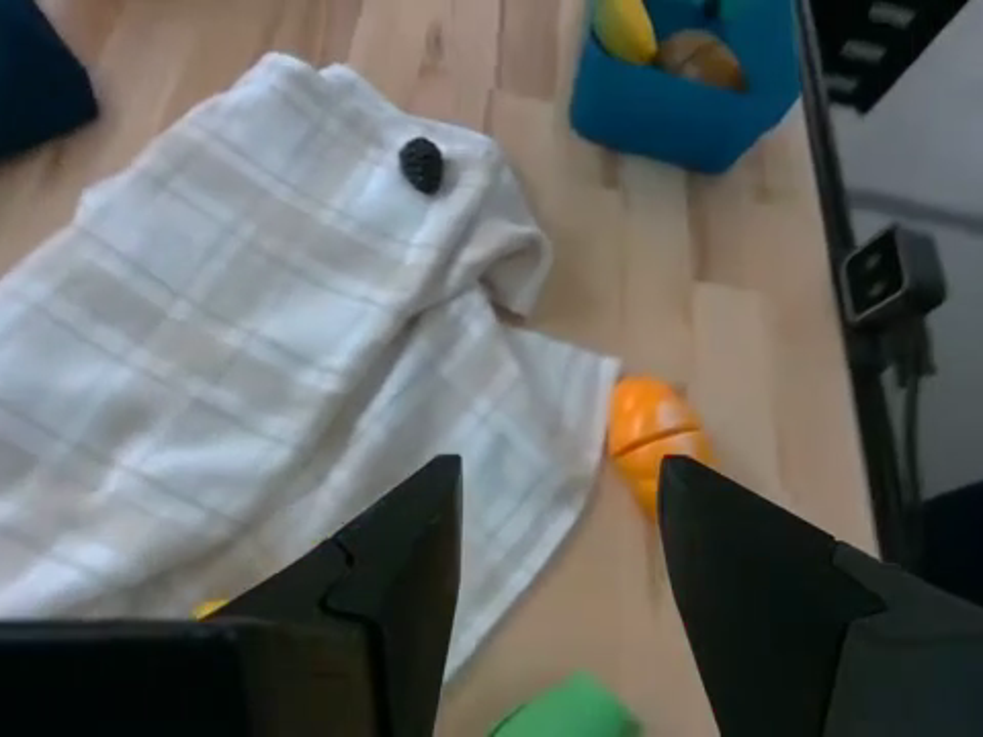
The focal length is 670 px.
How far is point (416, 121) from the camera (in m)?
0.38
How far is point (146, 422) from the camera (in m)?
0.27
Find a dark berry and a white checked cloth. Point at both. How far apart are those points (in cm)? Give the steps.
Dark berry: at (418, 154), depth ≈ 33.7 cm
White checked cloth: at (236, 351), depth ≈ 29.6 cm
Gap in the image plane ≈ 12.7 cm
Depth gap = 33.7 − 29.6 = 4.1 cm
Distance = √(gap in the image plane² + depth gap²) = √(12.7² + 4.1²) = 13.3 cm
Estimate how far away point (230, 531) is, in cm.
26.4
